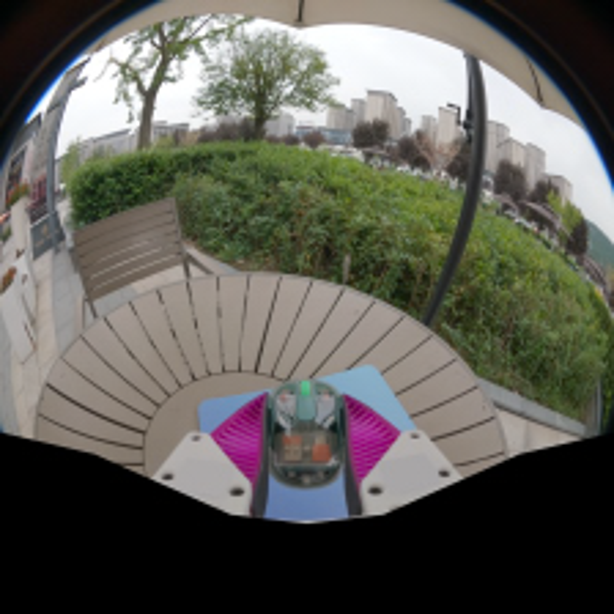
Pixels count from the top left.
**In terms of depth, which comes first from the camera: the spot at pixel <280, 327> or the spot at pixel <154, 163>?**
The spot at pixel <280, 327>

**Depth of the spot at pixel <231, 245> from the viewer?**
2124 mm

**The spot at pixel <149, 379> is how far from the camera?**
277 mm

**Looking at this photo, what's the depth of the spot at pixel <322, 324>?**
419 mm

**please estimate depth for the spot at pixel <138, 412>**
232 mm

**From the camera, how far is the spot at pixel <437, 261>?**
1253 mm

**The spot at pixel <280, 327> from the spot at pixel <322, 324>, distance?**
73 mm

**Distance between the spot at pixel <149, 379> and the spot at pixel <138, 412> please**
58 mm

